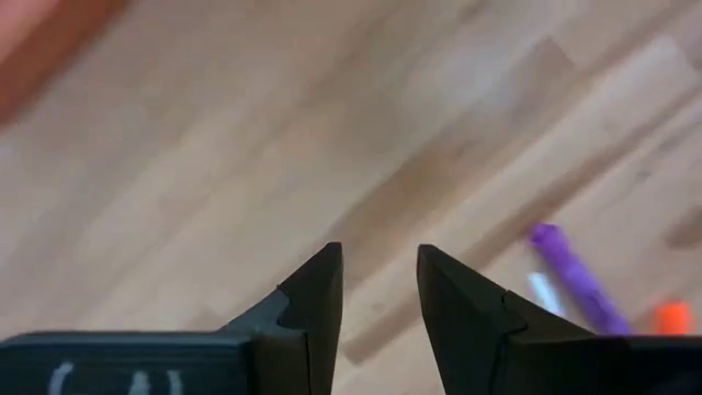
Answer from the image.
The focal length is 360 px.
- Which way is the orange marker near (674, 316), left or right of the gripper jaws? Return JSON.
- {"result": "right"}
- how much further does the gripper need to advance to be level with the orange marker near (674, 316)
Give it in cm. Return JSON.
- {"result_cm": 9.1}
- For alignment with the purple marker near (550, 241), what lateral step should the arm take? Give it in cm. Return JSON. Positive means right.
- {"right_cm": 11.1}
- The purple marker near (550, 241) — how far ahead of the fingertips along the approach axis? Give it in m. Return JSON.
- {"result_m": 0.101}
